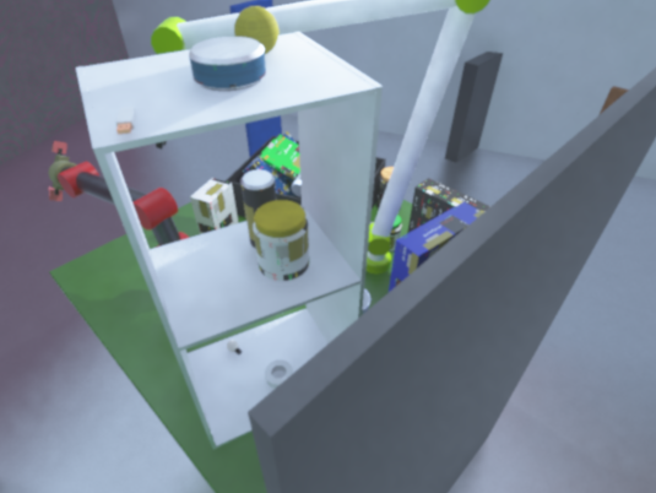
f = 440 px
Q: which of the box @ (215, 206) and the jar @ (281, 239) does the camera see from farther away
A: The box.
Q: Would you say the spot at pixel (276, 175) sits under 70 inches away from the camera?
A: Yes.
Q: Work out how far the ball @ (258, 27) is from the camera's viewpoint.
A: 20.9 inches.
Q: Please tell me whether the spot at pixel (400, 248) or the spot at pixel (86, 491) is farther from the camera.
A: The spot at pixel (86, 491).
